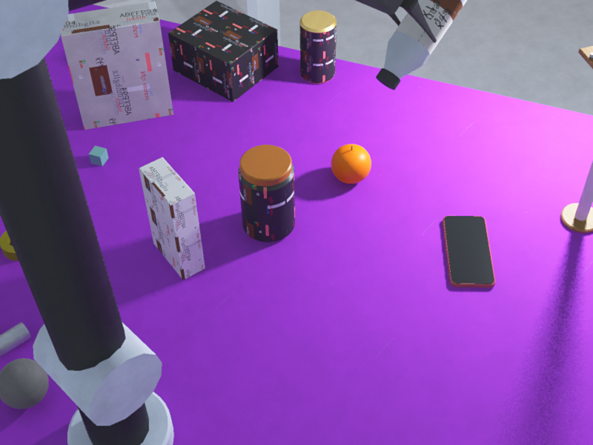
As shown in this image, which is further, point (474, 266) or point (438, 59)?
point (438, 59)

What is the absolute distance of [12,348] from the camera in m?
1.250

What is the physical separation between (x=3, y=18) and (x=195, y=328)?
0.728 meters

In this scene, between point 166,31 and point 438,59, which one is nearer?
point 166,31

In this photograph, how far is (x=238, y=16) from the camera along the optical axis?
1649mm

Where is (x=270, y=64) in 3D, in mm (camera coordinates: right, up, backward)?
(-49, 296, -1659)

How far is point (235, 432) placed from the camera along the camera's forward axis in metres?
1.167

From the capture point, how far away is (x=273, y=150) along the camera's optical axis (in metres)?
1.327

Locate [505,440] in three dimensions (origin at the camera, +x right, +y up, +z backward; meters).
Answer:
(0.274, -0.285, -1.154)

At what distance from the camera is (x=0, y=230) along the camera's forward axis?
141.3 centimetres

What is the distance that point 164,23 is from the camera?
5.858 ft

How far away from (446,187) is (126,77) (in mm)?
574

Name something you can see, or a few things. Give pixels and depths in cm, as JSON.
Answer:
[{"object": "ball", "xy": [23, 383], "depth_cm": 115.1}]

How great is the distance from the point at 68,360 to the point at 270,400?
0.334 metres

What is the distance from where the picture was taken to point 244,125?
157.5 cm

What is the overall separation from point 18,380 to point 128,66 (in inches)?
23.17

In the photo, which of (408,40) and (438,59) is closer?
(408,40)

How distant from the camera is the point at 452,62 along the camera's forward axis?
310.6cm
